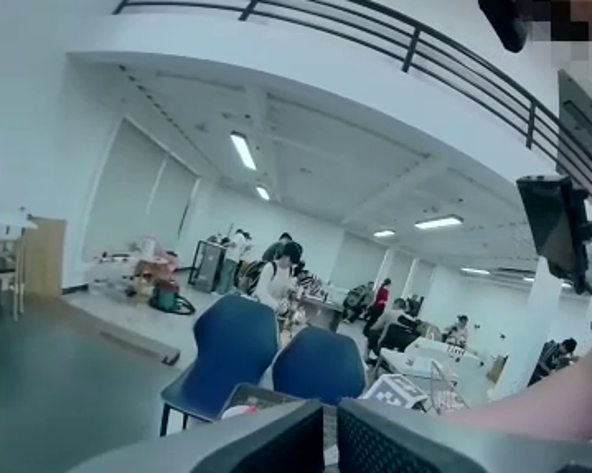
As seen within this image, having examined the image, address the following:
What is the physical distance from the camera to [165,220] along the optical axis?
17.026 feet

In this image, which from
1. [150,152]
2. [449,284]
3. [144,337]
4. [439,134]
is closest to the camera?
[439,134]

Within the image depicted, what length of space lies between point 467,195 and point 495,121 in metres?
1.140

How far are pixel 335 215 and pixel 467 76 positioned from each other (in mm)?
3742

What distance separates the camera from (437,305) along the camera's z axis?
199.33 inches

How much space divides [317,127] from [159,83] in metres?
2.048

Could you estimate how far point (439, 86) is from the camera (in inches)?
80.10

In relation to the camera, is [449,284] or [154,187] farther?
[449,284]

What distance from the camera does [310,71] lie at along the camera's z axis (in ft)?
5.911

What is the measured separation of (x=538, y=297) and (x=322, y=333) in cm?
247.0

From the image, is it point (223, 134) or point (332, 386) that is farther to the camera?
point (223, 134)

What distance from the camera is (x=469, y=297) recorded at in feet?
15.905

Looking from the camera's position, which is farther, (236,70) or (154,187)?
(154,187)

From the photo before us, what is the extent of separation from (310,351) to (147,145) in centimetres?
433.1

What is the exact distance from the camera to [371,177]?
3.641 metres

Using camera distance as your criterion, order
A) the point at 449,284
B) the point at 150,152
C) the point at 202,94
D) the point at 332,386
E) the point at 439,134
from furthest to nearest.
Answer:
the point at 449,284, the point at 150,152, the point at 202,94, the point at 439,134, the point at 332,386

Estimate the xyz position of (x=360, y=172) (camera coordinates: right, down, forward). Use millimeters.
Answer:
(935, -971, 3627)

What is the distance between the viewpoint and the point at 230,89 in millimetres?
2606

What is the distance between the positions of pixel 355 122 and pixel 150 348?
3.033m

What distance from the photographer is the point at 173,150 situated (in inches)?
177.77

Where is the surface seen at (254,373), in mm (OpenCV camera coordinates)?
(-221, 684, 1136)

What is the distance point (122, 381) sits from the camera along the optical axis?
1.345 m

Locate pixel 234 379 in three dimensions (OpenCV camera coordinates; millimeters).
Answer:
(-318, 700, 1098)
